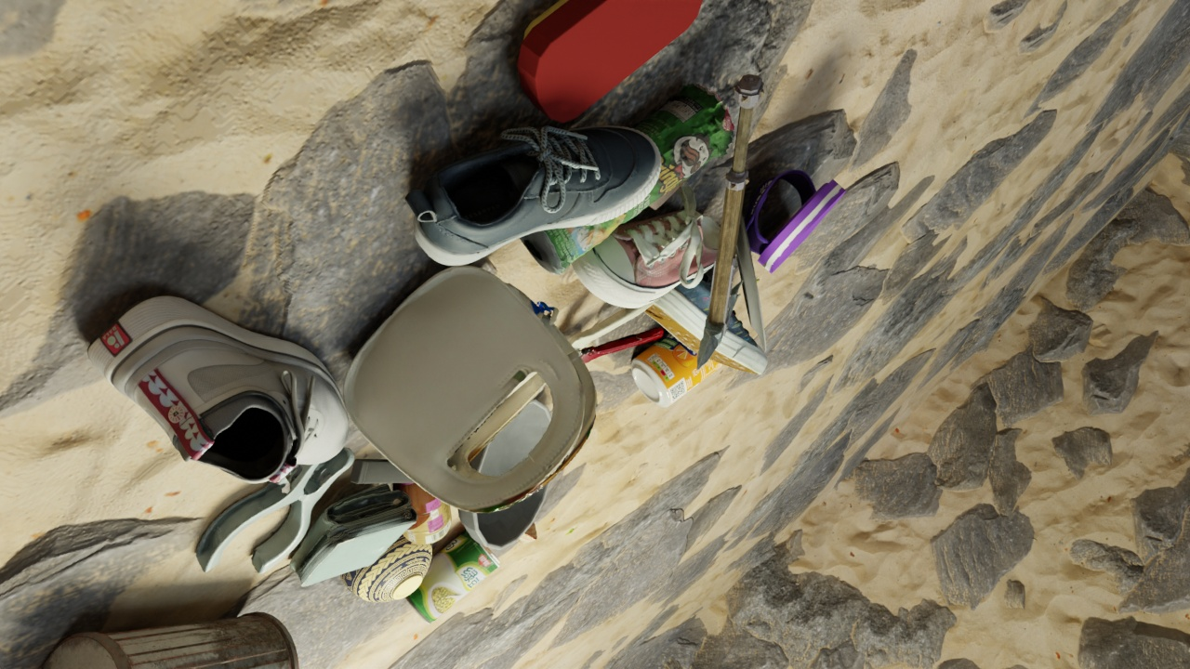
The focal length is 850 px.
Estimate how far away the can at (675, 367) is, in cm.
115.5
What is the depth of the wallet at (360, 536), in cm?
90.5
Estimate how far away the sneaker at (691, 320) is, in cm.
105.4
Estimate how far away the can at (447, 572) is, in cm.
113.0
